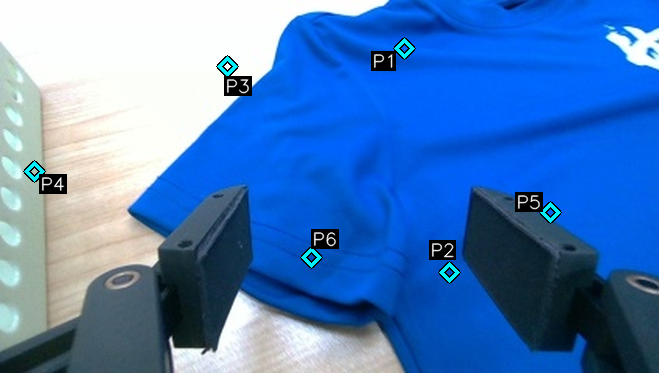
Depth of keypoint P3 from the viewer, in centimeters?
The distance from the camera to keypoint P3 is 19.7 cm.

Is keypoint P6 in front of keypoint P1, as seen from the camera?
yes

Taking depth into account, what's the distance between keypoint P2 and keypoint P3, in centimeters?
The real-world distance between keypoint P2 and keypoint P3 is approximately 16.3 cm.

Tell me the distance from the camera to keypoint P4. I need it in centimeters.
From the viewpoint of this photo, keypoint P4 is 14.5 cm away.

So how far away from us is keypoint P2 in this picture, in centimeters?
As far as I can tell, keypoint P2 is 13.5 cm from the camera.

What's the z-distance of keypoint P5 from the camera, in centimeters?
The distance from the camera to keypoint P5 is 15.0 cm.

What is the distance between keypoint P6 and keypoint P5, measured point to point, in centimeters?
In the real scene, keypoint P6 and keypoint P5 are separated by 10.9 cm, point to point.

